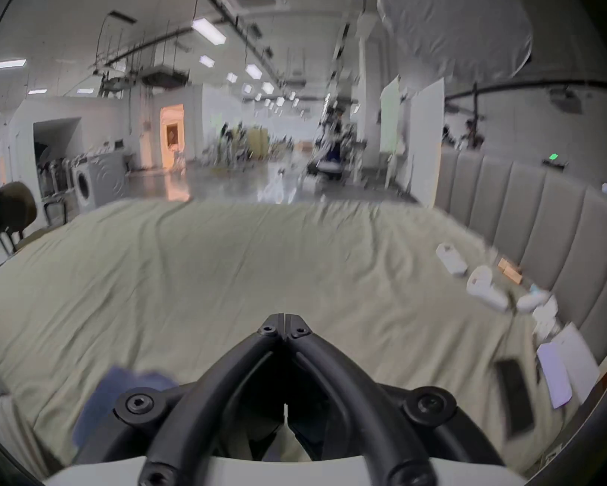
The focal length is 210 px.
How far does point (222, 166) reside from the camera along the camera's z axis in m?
5.642

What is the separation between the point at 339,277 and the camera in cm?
47.7

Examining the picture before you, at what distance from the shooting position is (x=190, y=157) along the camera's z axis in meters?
6.182

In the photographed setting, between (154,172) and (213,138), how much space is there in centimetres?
236.1

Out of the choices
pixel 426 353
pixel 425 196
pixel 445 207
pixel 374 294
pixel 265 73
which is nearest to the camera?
pixel 426 353

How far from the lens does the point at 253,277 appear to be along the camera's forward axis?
463 millimetres

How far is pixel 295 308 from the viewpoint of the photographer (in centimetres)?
38.5

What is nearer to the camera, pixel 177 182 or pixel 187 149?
pixel 177 182

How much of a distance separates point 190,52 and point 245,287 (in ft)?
26.855

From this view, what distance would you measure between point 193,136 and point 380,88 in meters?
6.102

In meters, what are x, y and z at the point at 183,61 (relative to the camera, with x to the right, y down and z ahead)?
(-3.954, -6.044, 4.484)

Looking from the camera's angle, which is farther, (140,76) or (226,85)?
(226,85)

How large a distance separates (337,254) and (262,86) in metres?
7.963

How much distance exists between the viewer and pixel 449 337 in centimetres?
30.7

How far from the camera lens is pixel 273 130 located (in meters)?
6.700

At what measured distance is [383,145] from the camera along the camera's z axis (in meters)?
3.835

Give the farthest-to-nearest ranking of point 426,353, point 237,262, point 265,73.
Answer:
point 265,73 > point 237,262 > point 426,353

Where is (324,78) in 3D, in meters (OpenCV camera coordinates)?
(0.860, -5.718, 5.905)

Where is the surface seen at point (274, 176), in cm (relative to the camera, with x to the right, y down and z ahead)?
(-63.4, -146.7, 445.5)

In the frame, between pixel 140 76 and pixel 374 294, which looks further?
pixel 140 76

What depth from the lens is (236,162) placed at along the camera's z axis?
18.772 feet

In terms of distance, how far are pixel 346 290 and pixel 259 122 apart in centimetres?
769.4

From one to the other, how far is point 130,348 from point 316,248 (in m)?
0.504
